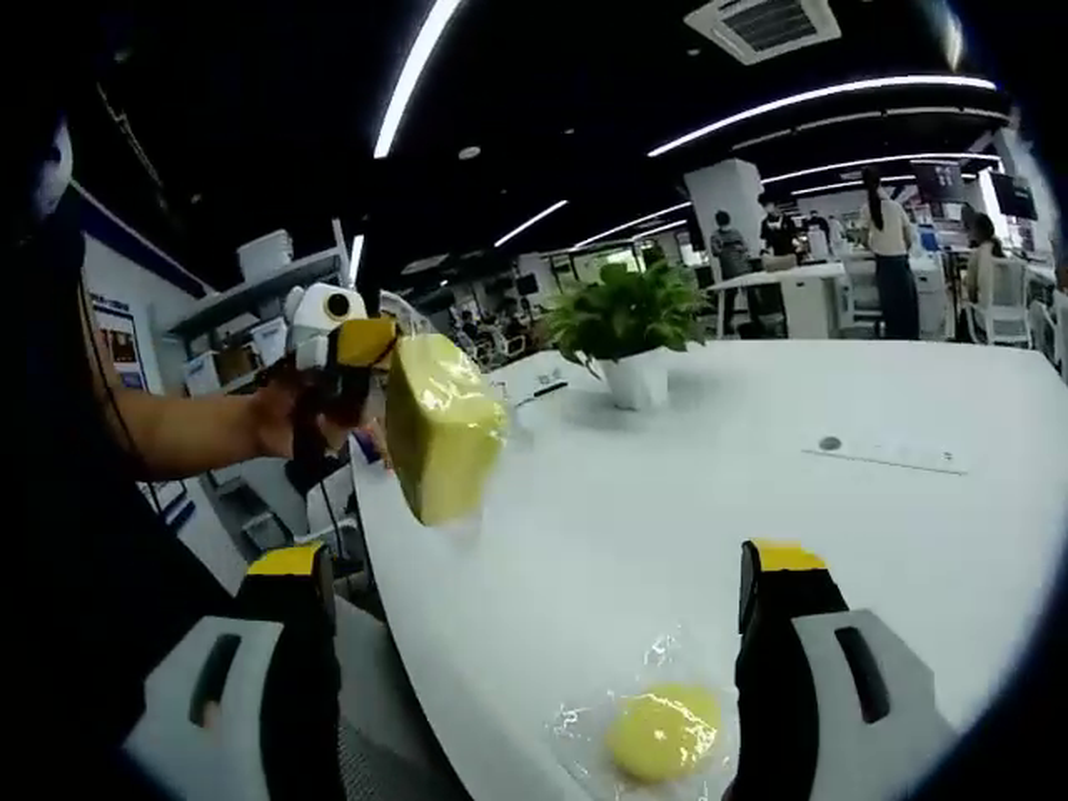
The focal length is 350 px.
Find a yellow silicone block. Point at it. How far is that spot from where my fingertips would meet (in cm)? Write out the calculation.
Where the fingertips would meet: pixel (565, 536), depth ≈ 12.8 cm
Yellow silicone block: pixel (441, 428), depth ≈ 14.1 cm
Forward = object depth - fingertip depth = 14.1 - 12.8 = 1.3 cm
Right of the fingertips ≈ -5.1 cm
Down from the fingertips ≈ -4.1 cm
Straight-line distance = √(forward² + right² + down²) = √(1.3² + (-5.1)² + (-4.1)²) = 6.7 cm
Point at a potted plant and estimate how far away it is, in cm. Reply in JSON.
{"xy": [628, 327], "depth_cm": 69.7}
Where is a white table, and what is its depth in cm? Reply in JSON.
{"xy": [735, 501], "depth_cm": 38.2}
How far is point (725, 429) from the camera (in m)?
0.556
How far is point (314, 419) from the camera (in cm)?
24.7
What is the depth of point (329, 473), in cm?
128.9
